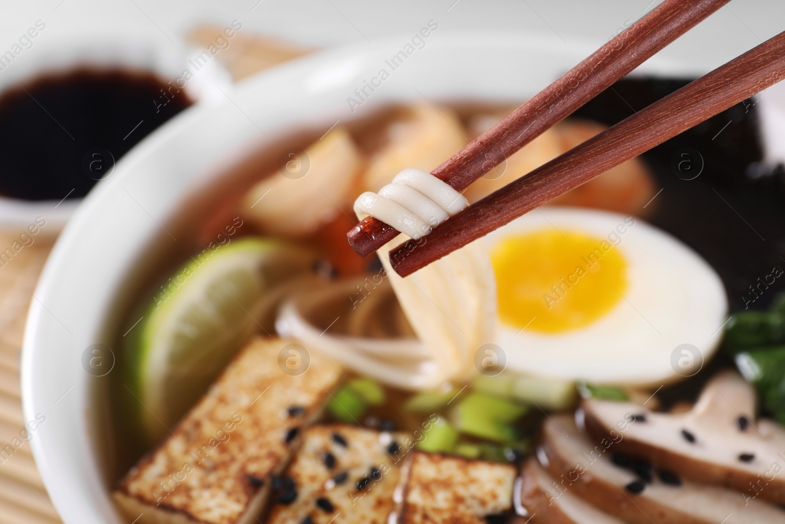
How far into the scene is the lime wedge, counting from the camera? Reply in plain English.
That's 0.190 m.

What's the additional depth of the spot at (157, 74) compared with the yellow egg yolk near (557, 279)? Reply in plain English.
0.044 m more distance.

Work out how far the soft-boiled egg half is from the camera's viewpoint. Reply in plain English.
Somewhere near 0.195 m.

